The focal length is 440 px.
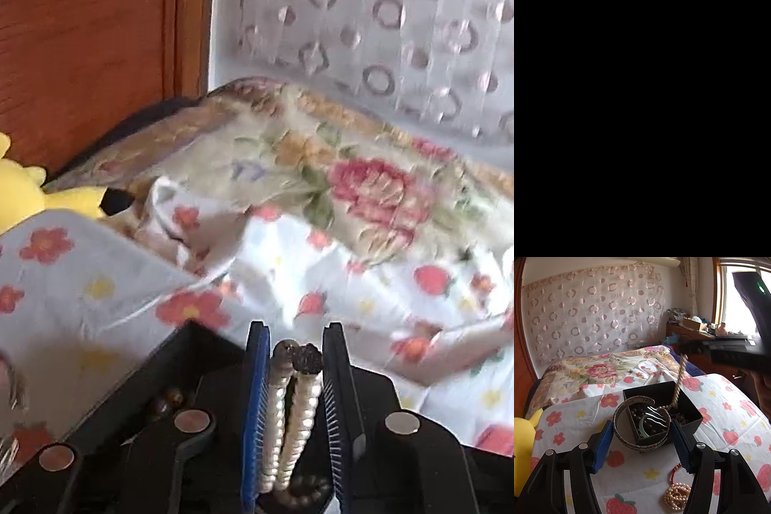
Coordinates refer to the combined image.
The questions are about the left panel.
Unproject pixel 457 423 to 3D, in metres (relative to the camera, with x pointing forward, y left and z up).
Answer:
(0.272, -0.138, -0.120)

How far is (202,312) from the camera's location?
34.7 centimetres

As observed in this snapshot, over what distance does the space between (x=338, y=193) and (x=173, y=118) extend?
483 millimetres

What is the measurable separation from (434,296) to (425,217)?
0.856 feet

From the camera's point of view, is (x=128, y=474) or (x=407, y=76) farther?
(x=407, y=76)

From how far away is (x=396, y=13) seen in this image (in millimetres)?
1595

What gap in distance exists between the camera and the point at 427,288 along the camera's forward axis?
0.744m

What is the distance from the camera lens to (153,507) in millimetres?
60

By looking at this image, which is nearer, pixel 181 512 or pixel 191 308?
pixel 181 512

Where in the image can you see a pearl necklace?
[292,426]

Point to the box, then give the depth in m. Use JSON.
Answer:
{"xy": [184, 369], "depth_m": 0.274}

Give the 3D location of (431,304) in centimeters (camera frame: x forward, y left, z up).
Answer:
(70.9, -29.6, -8.4)

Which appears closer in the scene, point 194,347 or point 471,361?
point 194,347

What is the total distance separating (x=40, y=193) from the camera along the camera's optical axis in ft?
2.210

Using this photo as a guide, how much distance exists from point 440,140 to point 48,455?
203.8 cm

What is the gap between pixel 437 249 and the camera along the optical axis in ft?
2.748

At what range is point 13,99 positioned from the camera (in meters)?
0.793

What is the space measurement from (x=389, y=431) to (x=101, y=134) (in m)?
1.150

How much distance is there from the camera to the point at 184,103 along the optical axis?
4.043ft
